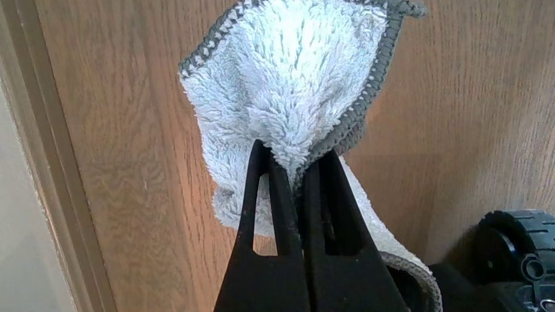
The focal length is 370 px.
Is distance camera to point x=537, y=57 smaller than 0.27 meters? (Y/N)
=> N
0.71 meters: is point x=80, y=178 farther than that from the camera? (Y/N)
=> N
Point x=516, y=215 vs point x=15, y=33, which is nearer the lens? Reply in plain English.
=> The nearer one is point x=15, y=33.
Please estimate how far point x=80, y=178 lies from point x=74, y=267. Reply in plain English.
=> Just about 0.122 meters.
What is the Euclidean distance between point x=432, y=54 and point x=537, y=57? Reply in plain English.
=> Estimated: 0.131 meters.
